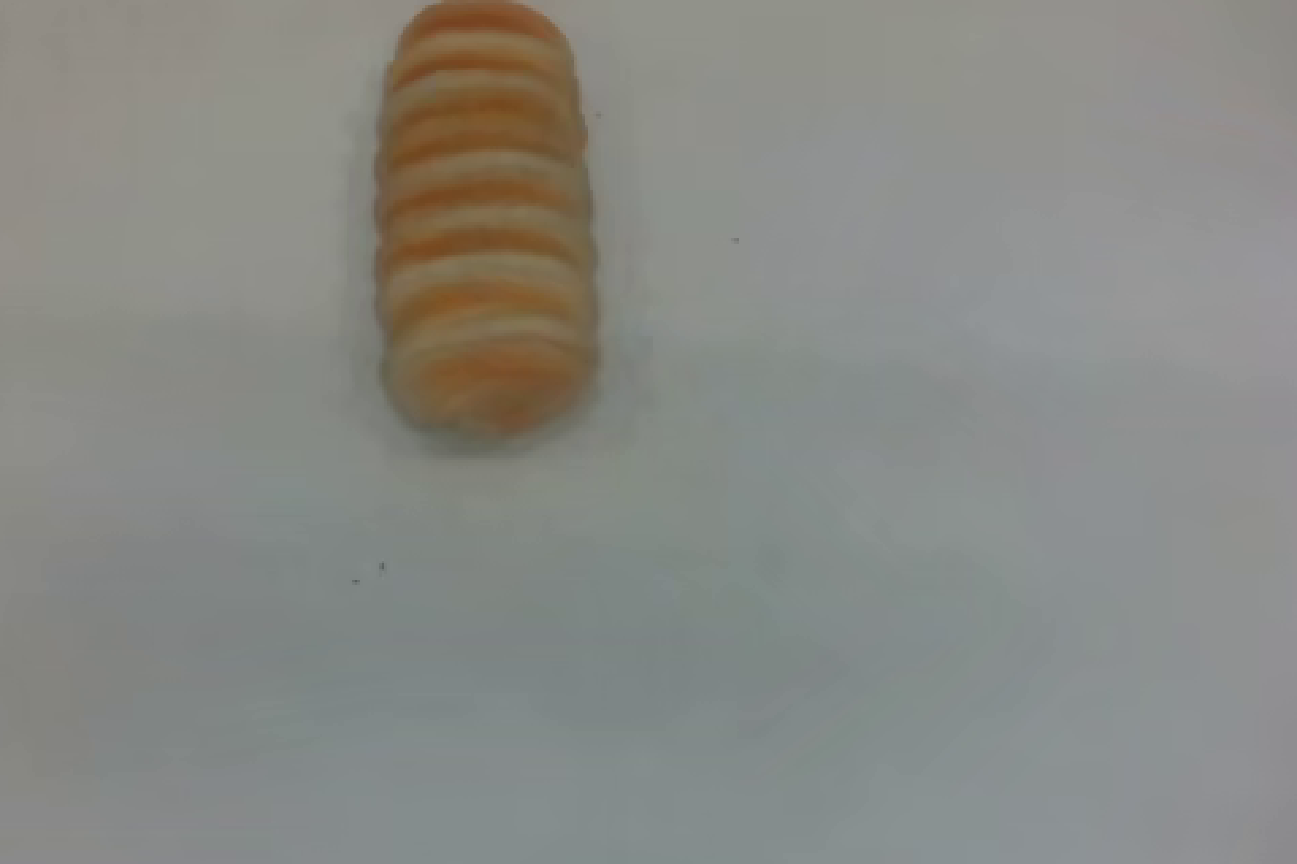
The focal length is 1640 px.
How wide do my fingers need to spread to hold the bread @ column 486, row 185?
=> 61 millimeters.
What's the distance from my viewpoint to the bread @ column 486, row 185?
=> 473 millimeters.
